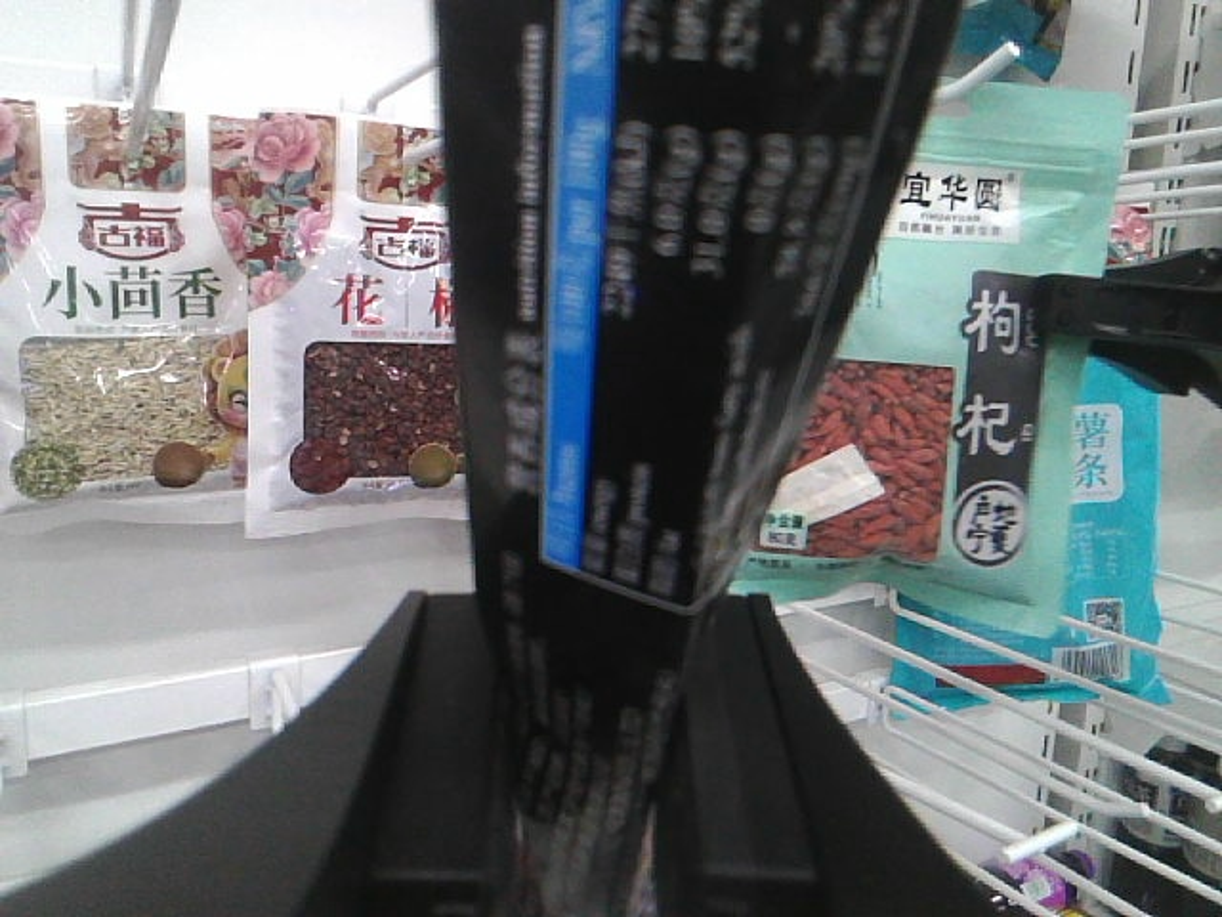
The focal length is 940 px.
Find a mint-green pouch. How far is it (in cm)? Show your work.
Position in the image: (944, 405)
Edge pixels: (899, 589), (963, 104)
Apparent size = √((963 − 899)² + (589 − 104)²) = 489 px
True size ≈ 18.0 cm
Distance from the camera = focal length × true size / apparent size = 940 × 18.0 / 489 = 34.6 cm
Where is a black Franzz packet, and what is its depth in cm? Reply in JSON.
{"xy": [676, 170], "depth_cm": 5.4}
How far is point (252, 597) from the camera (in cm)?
52.5
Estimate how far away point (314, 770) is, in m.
0.08
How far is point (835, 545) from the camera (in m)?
0.33
